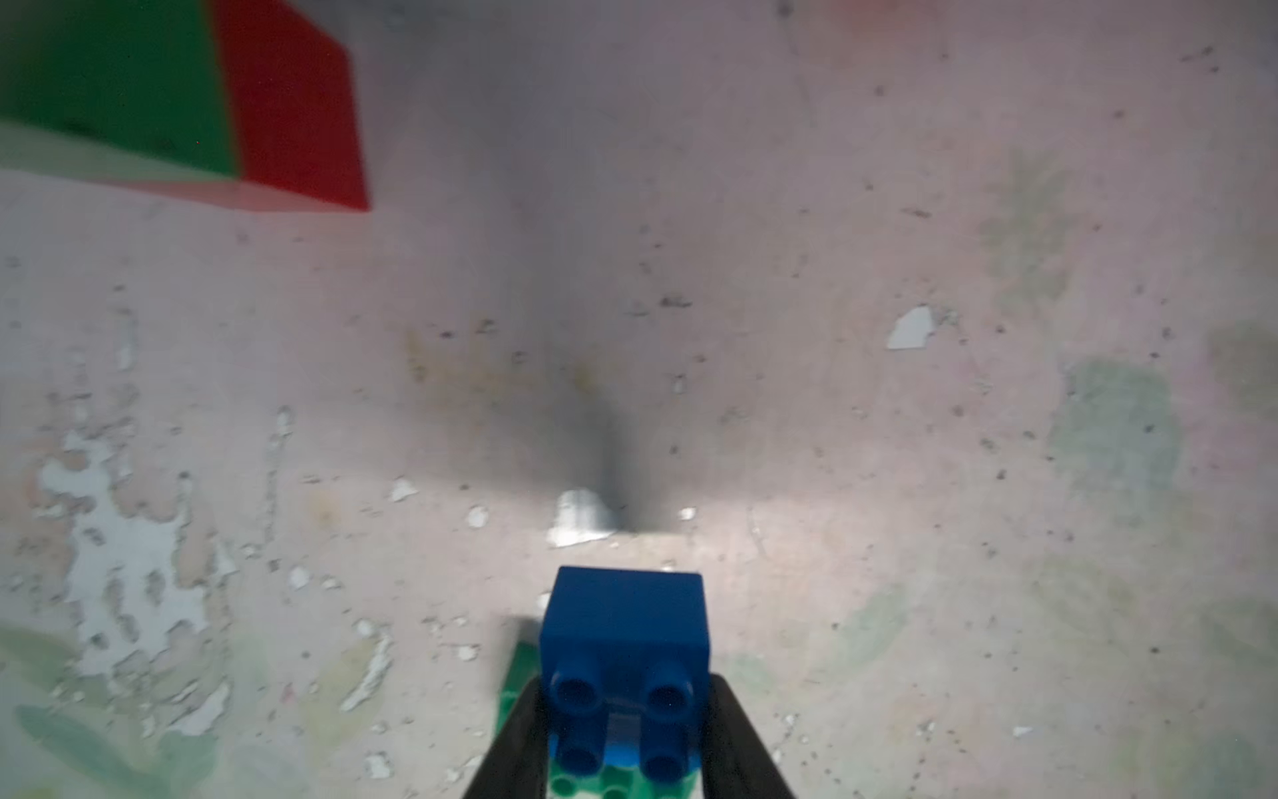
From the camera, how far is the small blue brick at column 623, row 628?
About 0.084 metres
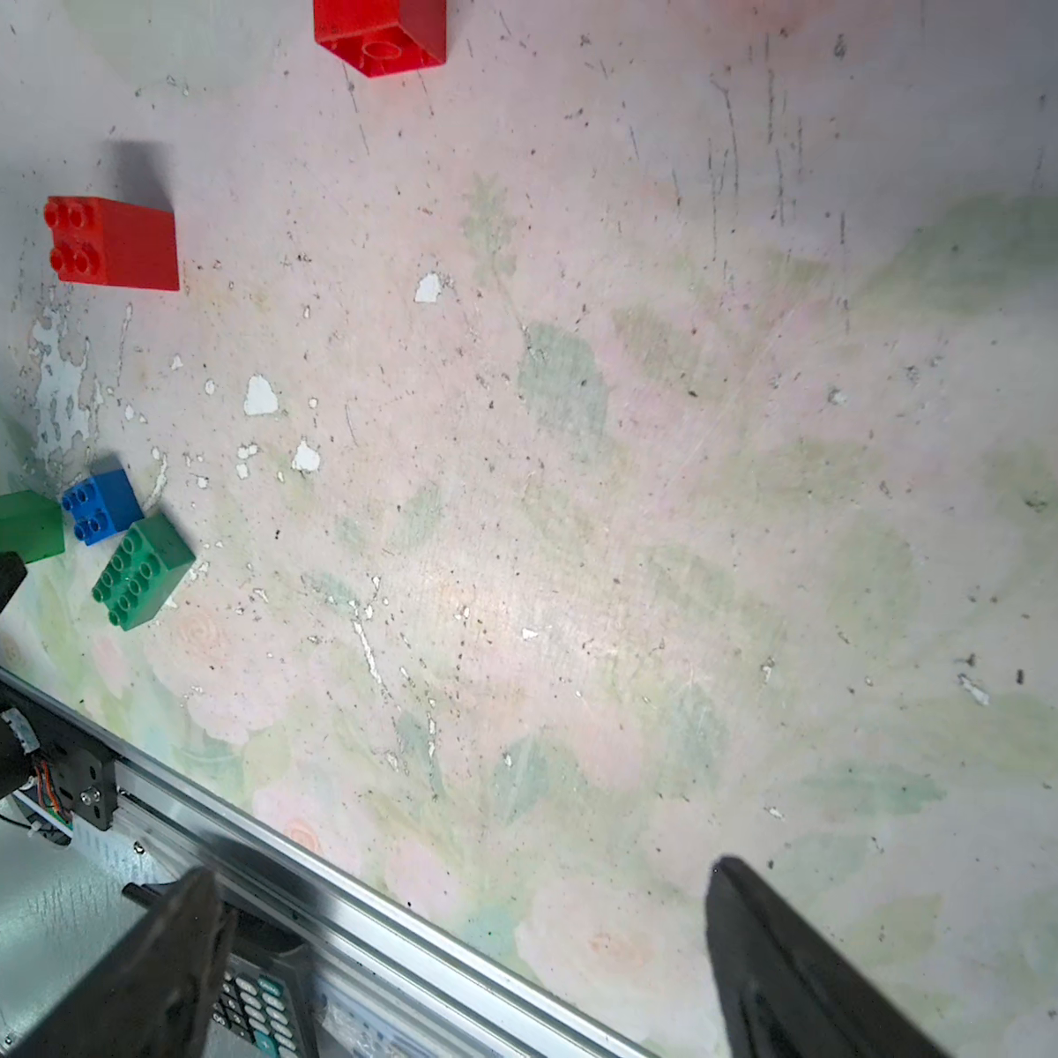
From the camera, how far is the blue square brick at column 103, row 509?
About 0.330 metres
